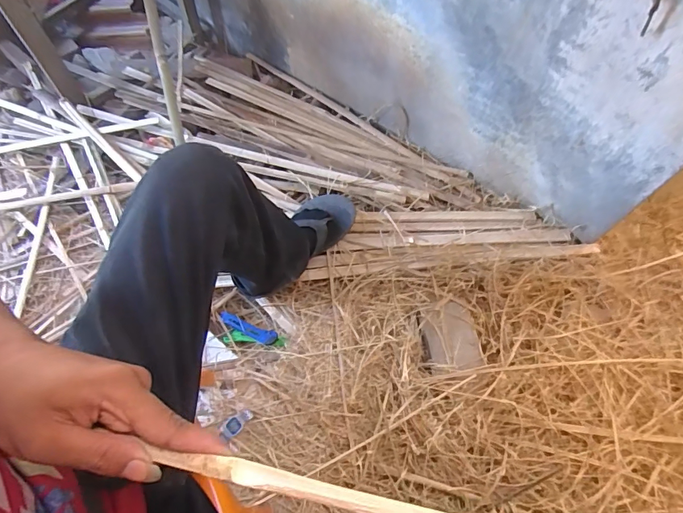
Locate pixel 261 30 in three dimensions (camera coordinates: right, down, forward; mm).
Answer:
(-219, -619, 1149)

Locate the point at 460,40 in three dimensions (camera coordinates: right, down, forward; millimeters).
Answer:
(220, -398, 773)

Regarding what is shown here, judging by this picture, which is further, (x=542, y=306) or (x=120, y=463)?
(x=542, y=306)

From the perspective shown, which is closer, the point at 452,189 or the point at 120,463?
the point at 120,463

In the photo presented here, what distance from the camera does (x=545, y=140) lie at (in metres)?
0.819

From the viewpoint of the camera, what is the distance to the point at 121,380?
24.9 centimetres

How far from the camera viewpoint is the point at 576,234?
926 mm

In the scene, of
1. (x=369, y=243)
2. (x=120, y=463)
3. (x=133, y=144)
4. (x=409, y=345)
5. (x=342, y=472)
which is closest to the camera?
(x=120, y=463)

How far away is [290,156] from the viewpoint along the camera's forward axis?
1022 millimetres

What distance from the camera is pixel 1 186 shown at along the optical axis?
1.046 m

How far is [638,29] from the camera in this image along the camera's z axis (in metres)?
0.585

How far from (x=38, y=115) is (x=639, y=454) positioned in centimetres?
146.2

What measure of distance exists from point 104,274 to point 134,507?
9.73 inches

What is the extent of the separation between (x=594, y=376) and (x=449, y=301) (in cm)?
28.2

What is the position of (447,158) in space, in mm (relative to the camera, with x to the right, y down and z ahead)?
(256, -235, 1011)

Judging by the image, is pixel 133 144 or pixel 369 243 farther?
pixel 133 144

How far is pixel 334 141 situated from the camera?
1.047m

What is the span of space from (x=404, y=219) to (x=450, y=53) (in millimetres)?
349

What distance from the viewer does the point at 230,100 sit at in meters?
1.111

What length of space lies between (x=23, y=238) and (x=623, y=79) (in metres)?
1.236

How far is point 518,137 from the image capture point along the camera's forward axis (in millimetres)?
851

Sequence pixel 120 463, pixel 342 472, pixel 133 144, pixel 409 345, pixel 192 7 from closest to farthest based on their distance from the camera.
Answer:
1. pixel 120 463
2. pixel 342 472
3. pixel 409 345
4. pixel 133 144
5. pixel 192 7

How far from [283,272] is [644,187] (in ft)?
2.212
